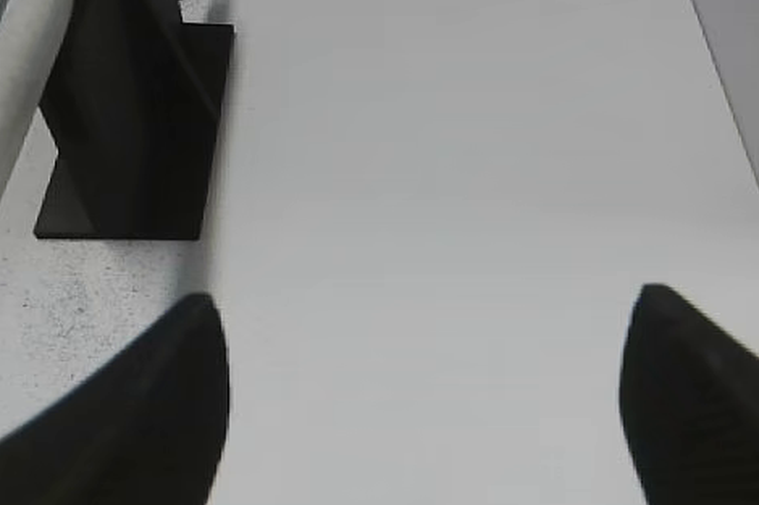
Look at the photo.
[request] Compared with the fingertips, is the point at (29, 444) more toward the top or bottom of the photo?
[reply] bottom
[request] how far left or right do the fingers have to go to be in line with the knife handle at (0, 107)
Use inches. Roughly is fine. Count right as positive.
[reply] -5
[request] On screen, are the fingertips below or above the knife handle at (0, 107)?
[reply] below
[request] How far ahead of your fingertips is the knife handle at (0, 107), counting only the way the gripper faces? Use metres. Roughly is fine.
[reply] 0.14
